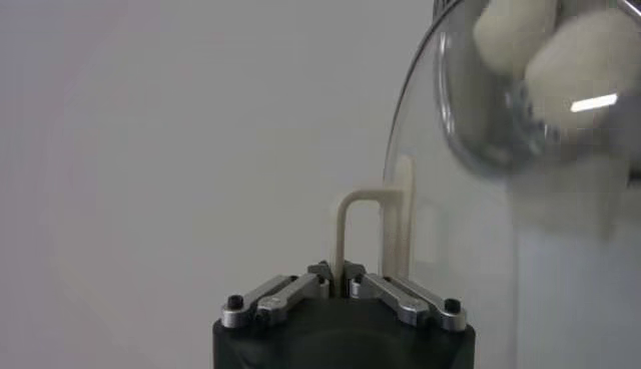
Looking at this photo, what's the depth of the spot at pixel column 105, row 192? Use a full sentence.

Along the camera's viewing axis, the spot at pixel column 105, row 192 is 56.1 centimetres out.

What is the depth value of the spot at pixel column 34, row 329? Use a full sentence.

From the viewpoint of this photo, the spot at pixel column 34, row 329 is 57.2 centimetres away.

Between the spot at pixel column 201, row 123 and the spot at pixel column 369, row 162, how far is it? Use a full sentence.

The distance separating the spot at pixel column 369, row 162 and the spot at pixel column 201, row 123 is roughly 29.1 centimetres.

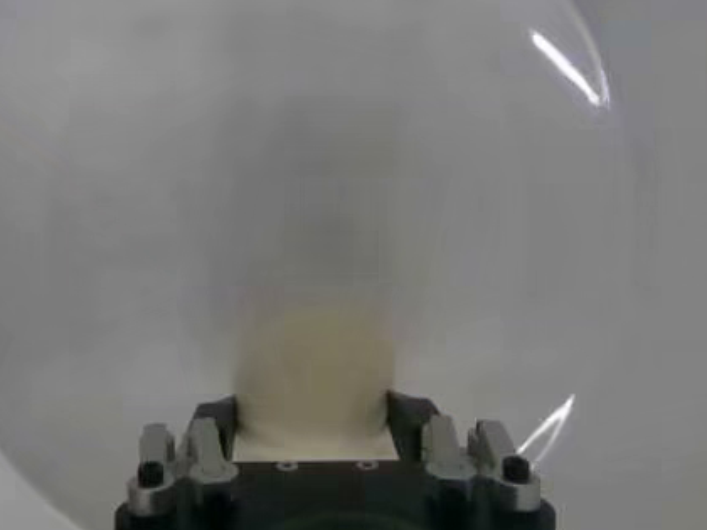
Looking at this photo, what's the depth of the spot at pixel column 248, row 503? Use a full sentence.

Along the camera's viewing axis, the spot at pixel column 248, row 503 is 14.2 centimetres out.

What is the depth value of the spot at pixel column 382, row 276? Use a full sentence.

From the viewpoint of this photo, the spot at pixel column 382, row 276 is 26.6 centimetres away.

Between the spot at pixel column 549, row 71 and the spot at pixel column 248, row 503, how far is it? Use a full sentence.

The distance separating the spot at pixel column 248, row 503 and the spot at pixel column 549, row 71 is roughly 23.0 centimetres.

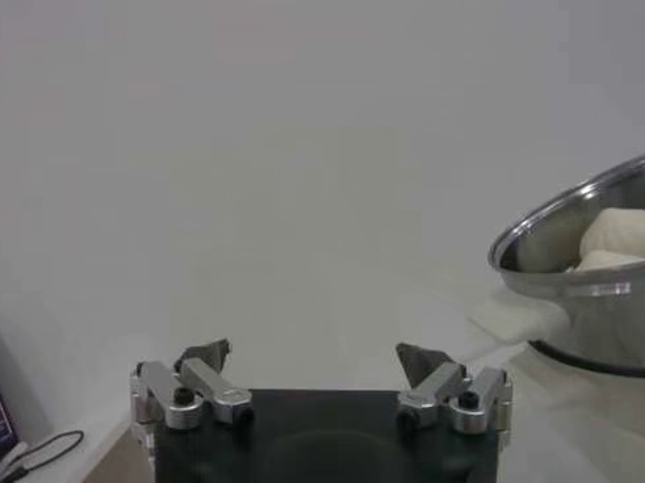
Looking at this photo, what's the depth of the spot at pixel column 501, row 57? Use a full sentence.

Along the camera's viewing axis, the spot at pixel column 501, row 57 is 65.8 centimetres out.

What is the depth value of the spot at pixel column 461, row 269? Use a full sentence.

From the viewpoint of this photo, the spot at pixel column 461, row 269 is 69.5 centimetres away.

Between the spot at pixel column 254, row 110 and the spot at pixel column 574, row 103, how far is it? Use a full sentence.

The distance separating the spot at pixel column 574, row 103 and the spot at pixel column 254, row 110 is roughly 48.3 centimetres.

